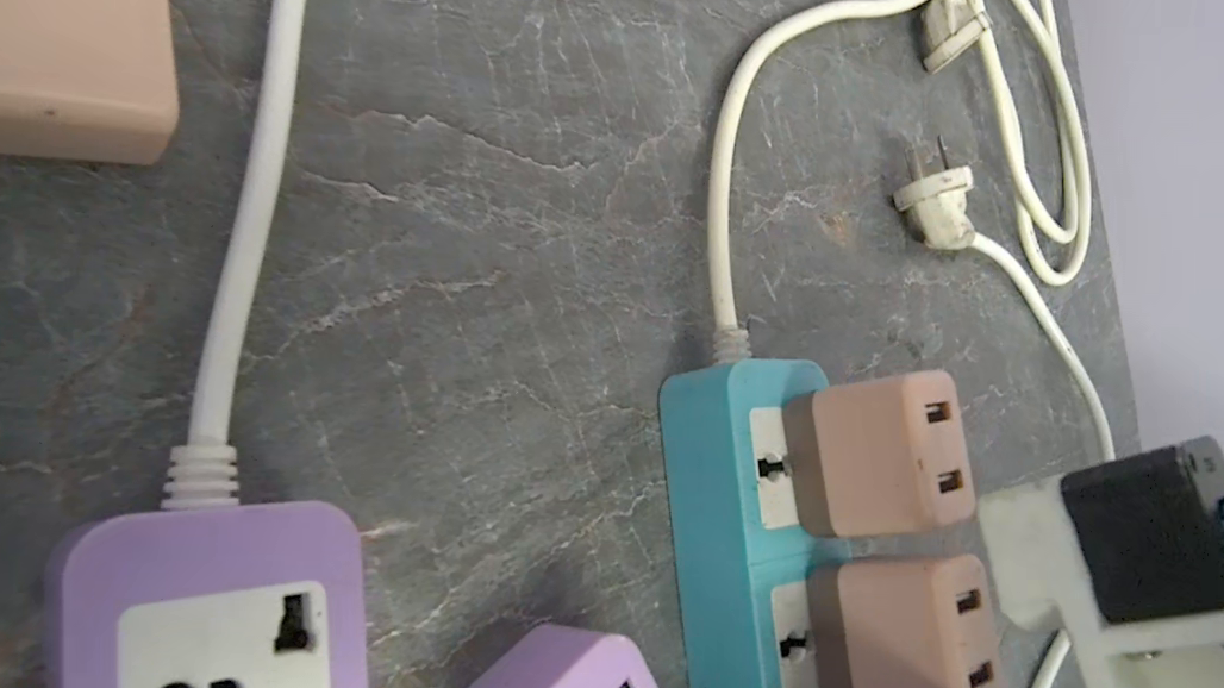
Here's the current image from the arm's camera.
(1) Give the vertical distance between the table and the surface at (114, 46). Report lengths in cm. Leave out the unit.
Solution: 2.5
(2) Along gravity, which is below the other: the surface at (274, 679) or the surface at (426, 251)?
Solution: surface at (426, 251)
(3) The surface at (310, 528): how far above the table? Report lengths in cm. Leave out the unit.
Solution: 3.1
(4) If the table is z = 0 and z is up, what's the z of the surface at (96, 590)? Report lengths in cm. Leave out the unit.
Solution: 3.1
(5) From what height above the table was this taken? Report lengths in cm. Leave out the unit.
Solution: 19.2
